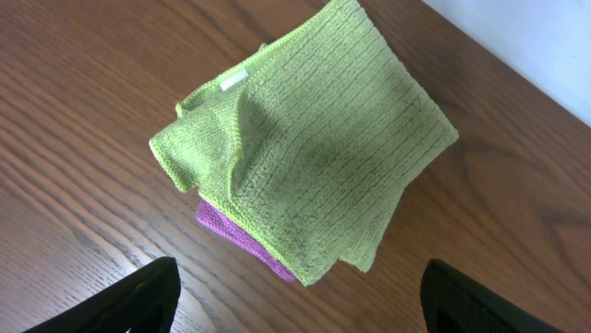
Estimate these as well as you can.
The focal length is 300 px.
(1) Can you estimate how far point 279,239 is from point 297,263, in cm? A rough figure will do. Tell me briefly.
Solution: Point 279,239 lies at a distance from point 297,263 of about 2cm.
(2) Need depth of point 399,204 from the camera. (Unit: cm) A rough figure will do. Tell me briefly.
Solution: The distance between the lens and point 399,204 is 27cm.
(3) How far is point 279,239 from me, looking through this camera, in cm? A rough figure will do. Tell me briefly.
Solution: Point 279,239 has a depth from the camera of 17cm.
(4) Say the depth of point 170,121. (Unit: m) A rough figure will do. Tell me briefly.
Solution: Measured from the camera, point 170,121 is 0.25m away.
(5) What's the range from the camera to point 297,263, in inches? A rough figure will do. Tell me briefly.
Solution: In this image, the depth of point 297,263 is roughly 7in.
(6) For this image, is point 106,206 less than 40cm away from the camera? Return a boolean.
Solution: True
